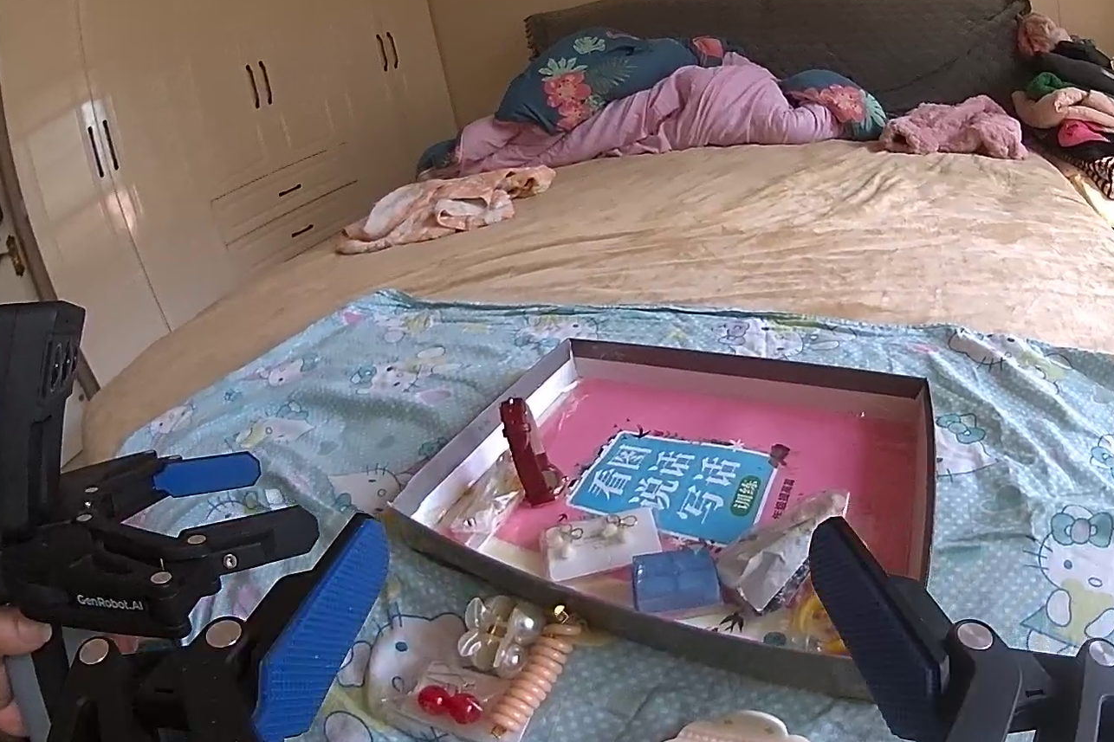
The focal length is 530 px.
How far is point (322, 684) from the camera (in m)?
0.07
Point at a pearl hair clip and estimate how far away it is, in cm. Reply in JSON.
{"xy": [499, 633], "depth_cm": 24.7}
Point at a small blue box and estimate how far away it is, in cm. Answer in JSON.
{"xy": [677, 577], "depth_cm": 24.6}
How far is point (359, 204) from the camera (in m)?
2.39
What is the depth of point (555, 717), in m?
0.22
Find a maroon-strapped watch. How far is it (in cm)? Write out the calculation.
Pixel: (530, 460)
Edges: (515, 396), (548, 502)
Size in pixels = sqrt((548 - 515)**2 + (502 - 396)**2) = 111 px
Real size ~ 7.0 cm
Distance from the camera = focal length * real size / size in pixels = 530 * 7.0 / 111 = 33.4 cm
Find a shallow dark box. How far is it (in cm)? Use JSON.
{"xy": [628, 622], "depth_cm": 23.1}
